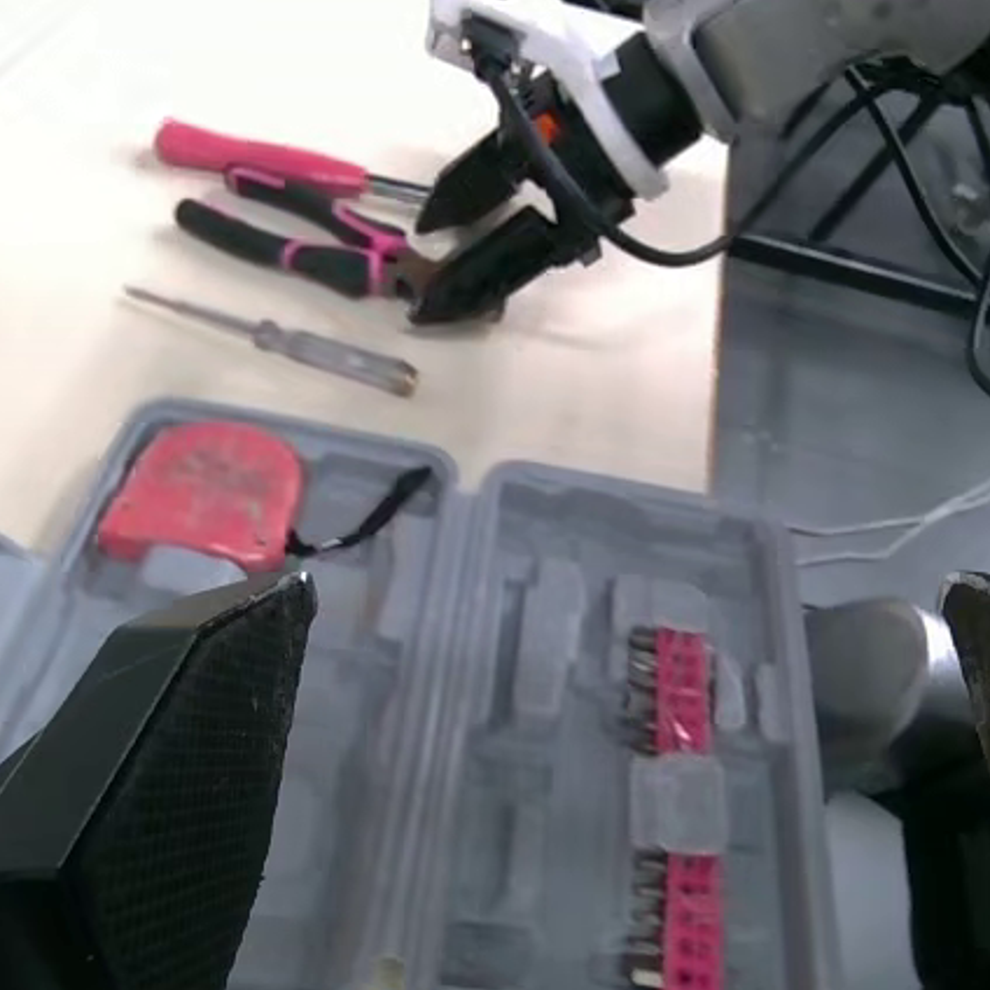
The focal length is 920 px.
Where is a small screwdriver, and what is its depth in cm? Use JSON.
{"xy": [337, 358], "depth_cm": 38.0}
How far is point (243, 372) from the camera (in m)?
0.375
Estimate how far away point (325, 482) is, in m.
0.340
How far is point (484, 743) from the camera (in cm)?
28.0
